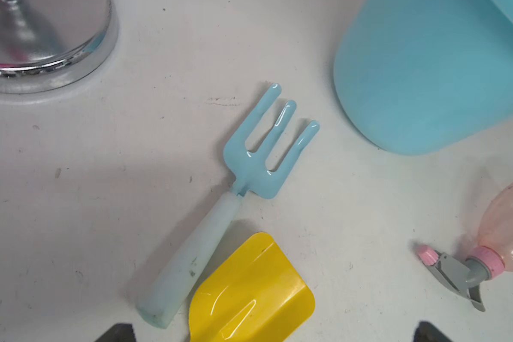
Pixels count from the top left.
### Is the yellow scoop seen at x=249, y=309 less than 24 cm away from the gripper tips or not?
Yes

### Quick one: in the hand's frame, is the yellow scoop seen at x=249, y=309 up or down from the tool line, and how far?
Down by 10.6 cm

